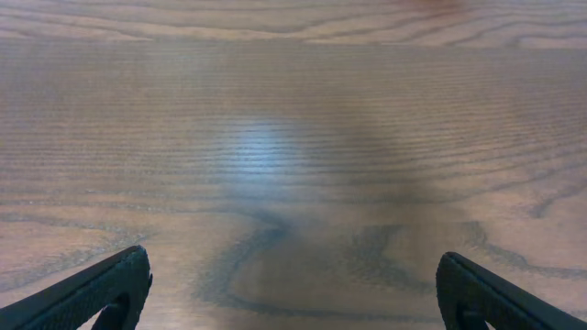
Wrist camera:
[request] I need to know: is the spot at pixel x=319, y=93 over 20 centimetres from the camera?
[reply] yes
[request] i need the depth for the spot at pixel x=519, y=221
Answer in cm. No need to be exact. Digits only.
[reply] 21
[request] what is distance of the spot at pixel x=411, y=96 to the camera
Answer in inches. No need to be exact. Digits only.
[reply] 10
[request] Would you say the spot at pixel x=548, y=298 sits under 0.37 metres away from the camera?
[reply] yes
